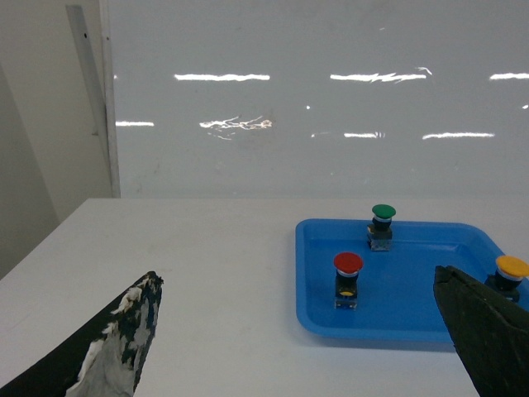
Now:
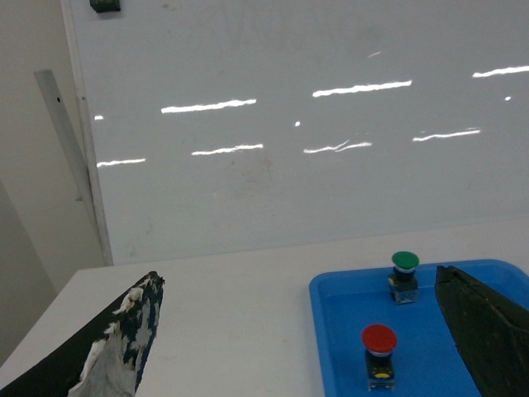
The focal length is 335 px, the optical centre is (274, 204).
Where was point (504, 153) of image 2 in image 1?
[492, 137]
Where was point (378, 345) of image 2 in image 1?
[347, 266]
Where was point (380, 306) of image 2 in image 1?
[356, 251]
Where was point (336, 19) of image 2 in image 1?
out of view
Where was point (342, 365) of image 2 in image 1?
[315, 289]
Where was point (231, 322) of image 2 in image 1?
[223, 250]
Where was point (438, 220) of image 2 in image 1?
[422, 192]
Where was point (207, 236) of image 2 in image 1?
[209, 182]
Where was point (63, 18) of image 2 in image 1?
out of view
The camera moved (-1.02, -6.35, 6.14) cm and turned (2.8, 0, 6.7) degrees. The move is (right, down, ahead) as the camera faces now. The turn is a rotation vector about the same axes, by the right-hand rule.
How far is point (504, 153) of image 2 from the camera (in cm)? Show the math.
Same point in image 1: (492, 137)
Lens distortion: small
Corrected for the turn = (492, 137) rotated by (-2.8, 0, -6.7) degrees = (481, 129)
Parallax in y = 129 − 153 = -24 px
Pixels from centre = 129 − 204 = -75 px
Depth = (focal length × move down − pixels from centre × move ahead) / parallax = (335 × (-6.35) − (-75) × 6.14) / (-24) = (-2127.25 − (-460.5)) / (-24) = -1666.75 / (-24) = 69.4 cm
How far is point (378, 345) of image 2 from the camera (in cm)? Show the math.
Same point in image 1: (347, 266)
Lens distortion: small
Corrected for the turn = (347, 266) rotated by (-2.8, 0, -6.7) degrees = (355, 274)
Parallax in y = 274 − 345 = -71 px
Pixels from centre = 274 − 204 = 70 px
Depth = (focal length × move down − pixels from centre × move ahead) / parallax = (335 × (-6.35) − 70 × 6.14) / (-71) = (-2127.25 − 429.8) / (-71) = -2557.05 / (-71) = 36.0 cm
